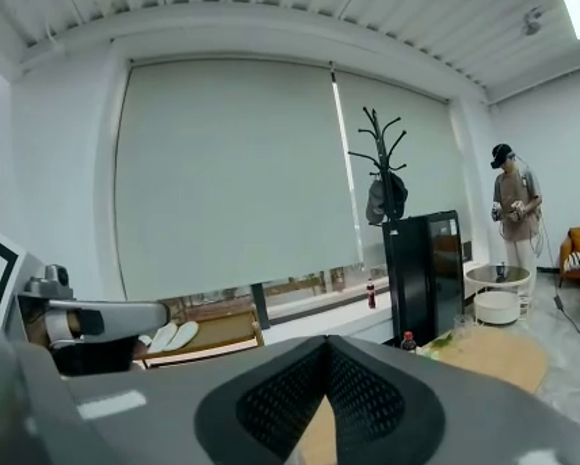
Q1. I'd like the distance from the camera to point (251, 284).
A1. about 135.5 centimetres

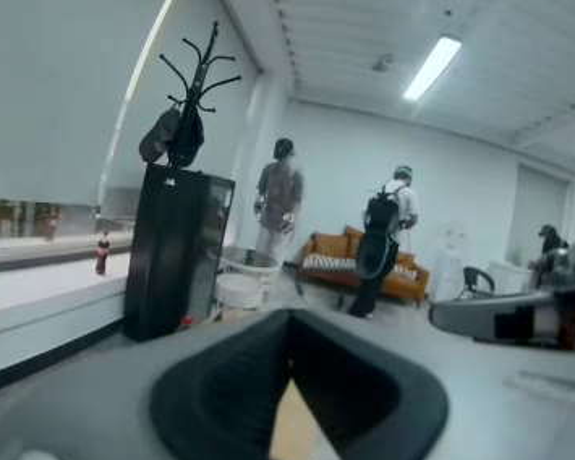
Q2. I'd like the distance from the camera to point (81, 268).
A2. about 107.4 centimetres

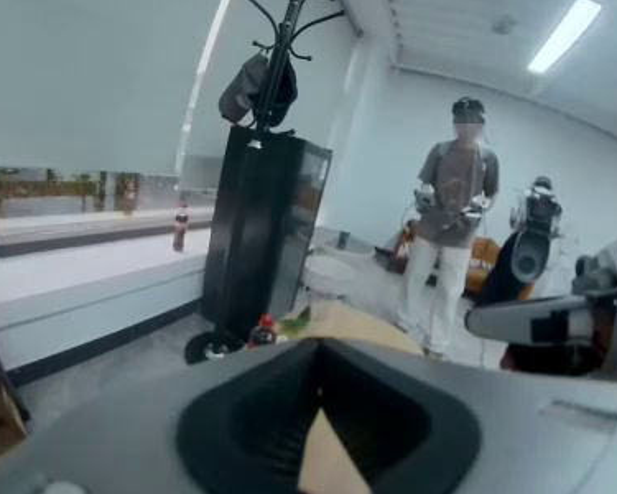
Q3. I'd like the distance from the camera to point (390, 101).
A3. about 285.4 centimetres

